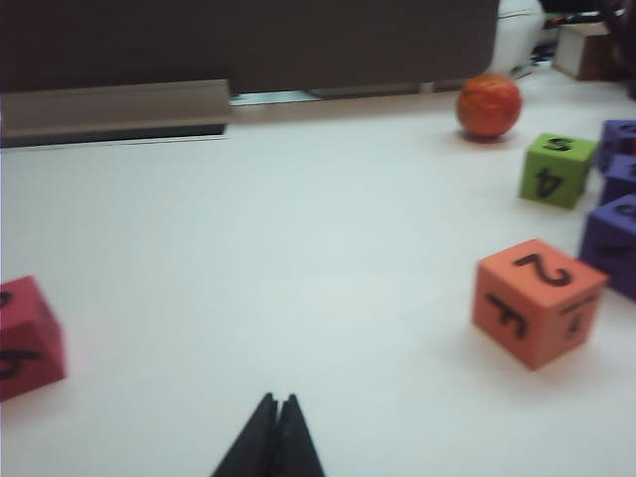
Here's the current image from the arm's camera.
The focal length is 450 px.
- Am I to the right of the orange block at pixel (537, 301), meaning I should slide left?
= no
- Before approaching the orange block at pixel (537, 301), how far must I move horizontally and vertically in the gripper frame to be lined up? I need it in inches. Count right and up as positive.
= (4.8, -3.0)
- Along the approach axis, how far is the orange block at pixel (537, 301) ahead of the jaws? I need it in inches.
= 5.1
